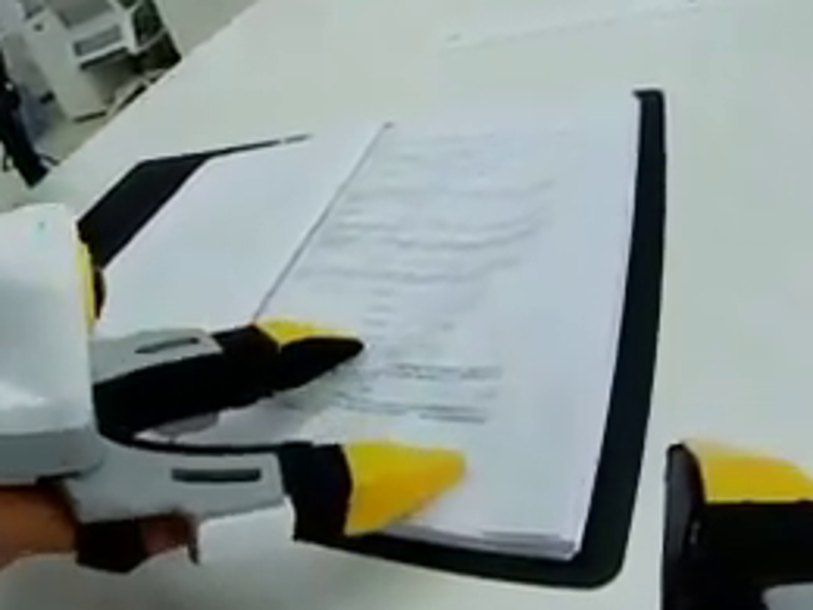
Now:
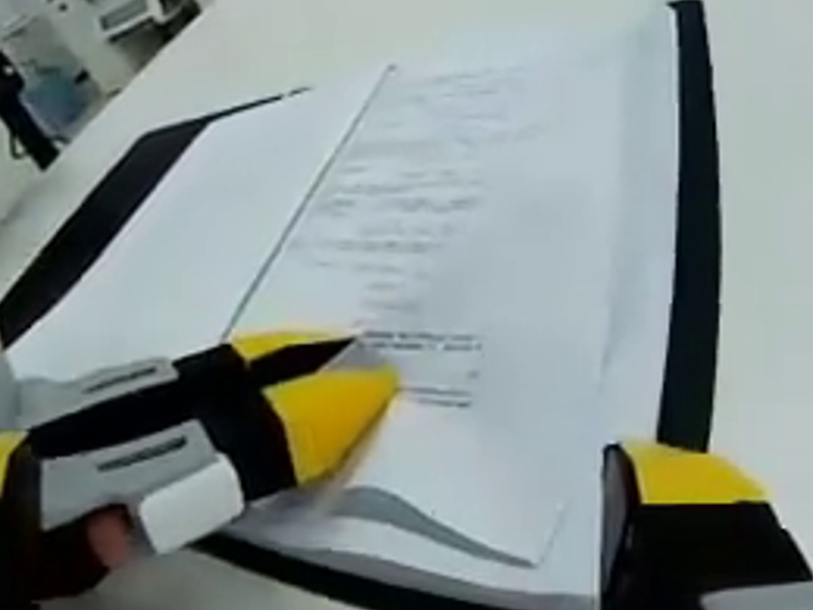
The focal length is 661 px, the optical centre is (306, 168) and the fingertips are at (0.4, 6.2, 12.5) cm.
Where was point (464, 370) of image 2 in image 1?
[453, 391]
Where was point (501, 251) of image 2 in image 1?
[482, 290]
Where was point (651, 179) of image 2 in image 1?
[609, 243]
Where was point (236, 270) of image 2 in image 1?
[247, 289]
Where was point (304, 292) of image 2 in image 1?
[313, 308]
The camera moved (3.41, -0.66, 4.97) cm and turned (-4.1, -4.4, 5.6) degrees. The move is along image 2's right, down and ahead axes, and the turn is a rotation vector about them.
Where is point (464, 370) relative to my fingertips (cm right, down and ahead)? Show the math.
Same point in image 1: (453, 391)
Lens distortion: small
Corrected for the turn = (453, 391) rotated by (4.1, 4.4, -5.6) degrees = (523, 326)
Disparity in x = 523 - 464 = 59 px
Pixels from centre = 523 - 306 = 217 px
Depth = (focal length * move right - pixels from centre * move ahead) / disparity = (661 * 3.41 - 217 * 4.97) / 59 = (2254.01 - 1078.49) / 59 = 1175.52 / 59 = 19.9 cm
Right of the camera: about 5.0 cm
Down from the camera: about 6.4 cm
Offset = (right, down, depth) - fingertips = (5.0, 6.4, 19.9) - (0.4, 6.2, 12.5) = (4.6, 0.2, 7.4) cm
Between the fingers? no
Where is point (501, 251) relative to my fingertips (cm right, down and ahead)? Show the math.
Same point in image 1: (482, 290)
Lens distortion: small
Corrected for the turn = (482, 290) rotated by (4.1, 4.4, -5.6) degrees = (545, 224)
Disparity in x = 545 - 501 = 44 px
Pixels from centre = 545 - 306 = 239 px
Depth = (focal length * move right - pixels from centre * move ahead) / disparity = (661 * 3.41 - 239 * 4.97) / 44 = (2254.01 - 1187.83) / 44 = 1066.18 / 44 = 24.2 cm
Right of the camera: about 7.4 cm
Down from the camera: about 3.1 cm
Offset = (right, down, depth) - fingertips = (7.4, 3.1, 24.2) - (0.4, 6.2, 12.5) = (7.0, -3.1, 11.7) cm
Between the fingers? no
